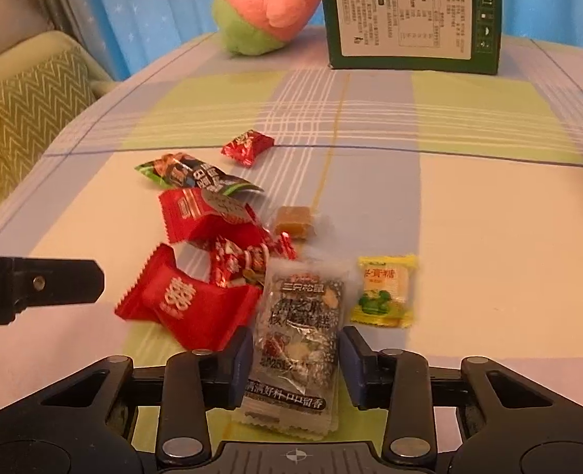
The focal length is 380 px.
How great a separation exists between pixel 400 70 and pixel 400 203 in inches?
9.50

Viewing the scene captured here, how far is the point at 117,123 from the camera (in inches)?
16.63

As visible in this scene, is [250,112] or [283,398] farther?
[250,112]

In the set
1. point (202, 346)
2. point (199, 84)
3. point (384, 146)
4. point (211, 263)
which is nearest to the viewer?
point (202, 346)

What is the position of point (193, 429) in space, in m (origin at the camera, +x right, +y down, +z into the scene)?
(-0.017, 0.033, 0.061)

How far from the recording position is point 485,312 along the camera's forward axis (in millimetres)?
184

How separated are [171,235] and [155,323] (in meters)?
0.05

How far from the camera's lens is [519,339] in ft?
0.55

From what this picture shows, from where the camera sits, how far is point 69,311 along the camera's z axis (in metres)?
0.23

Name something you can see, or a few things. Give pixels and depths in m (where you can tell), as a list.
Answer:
- green box (410, 18): 0.371 m
- brown caramel (293, 221): 0.236 m
- clear-and-black snack packet (299, 334)
- big red packet (188, 298): 0.186 m
- yellow candy (383, 291): 0.194 m
- checked tablecloth (478, 205): 0.241 m

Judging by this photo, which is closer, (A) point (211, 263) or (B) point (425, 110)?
(A) point (211, 263)

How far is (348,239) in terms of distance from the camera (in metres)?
0.24

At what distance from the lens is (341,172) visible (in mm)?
285

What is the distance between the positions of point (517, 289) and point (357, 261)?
9.5cm

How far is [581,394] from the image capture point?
0.453ft

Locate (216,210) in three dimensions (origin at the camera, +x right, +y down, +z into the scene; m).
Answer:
(-0.041, -0.015, 0.214)

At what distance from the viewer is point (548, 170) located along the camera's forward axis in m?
0.26

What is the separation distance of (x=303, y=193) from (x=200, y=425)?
0.22m
